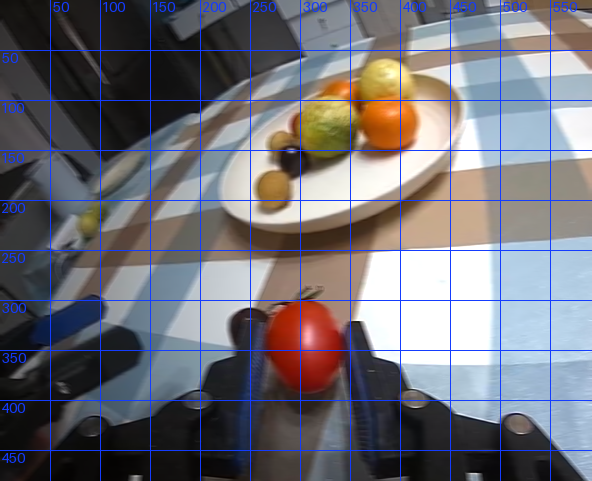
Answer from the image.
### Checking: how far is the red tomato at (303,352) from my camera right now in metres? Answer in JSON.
{"answer_m": 0.116}

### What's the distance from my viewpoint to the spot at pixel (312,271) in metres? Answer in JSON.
{"answer_m": 0.207}

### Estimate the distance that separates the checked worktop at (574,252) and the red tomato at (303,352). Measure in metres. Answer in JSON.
{"answer_m": 0.137}

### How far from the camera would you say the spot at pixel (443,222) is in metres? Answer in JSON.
{"answer_m": 0.185}

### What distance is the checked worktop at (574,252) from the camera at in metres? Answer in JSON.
{"answer_m": 0.131}

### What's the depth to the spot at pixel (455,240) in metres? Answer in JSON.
{"answer_m": 0.173}

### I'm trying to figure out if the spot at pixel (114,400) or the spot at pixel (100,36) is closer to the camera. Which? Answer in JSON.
{"answer": "spot at pixel (114,400)"}

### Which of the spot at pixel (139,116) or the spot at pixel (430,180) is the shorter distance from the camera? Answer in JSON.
{"answer": "spot at pixel (430,180)"}

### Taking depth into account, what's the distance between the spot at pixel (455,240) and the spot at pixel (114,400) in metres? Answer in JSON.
{"answer_m": 0.239}

